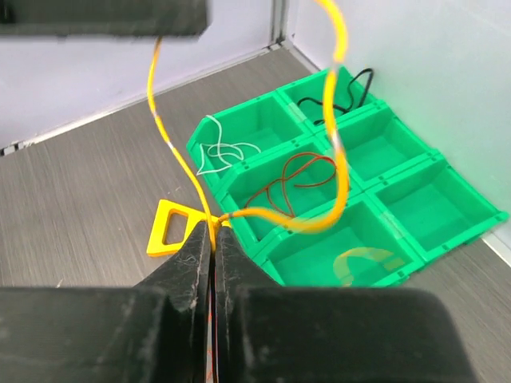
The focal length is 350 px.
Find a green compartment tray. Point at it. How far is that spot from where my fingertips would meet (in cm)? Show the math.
Where the fingertips would meet: at (212, 231), depth ≈ 14.9 cm
Green compartment tray: at (437, 211), depth ≈ 54.3 cm
Forward = object depth - fingertip depth = 54.3 - 14.9 = 39.4 cm
Right of the fingertips ≈ 34.9 cm
Down from the fingertips ≈ 1.4 cm
Total distance = sqrt(forward^2 + right^2 + down^2) = sqrt(39.4^2 + 34.9^2 + 1.4^2) = 52.7 cm
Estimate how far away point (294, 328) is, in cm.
3.2
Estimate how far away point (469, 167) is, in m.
0.525
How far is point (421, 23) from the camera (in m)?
0.498
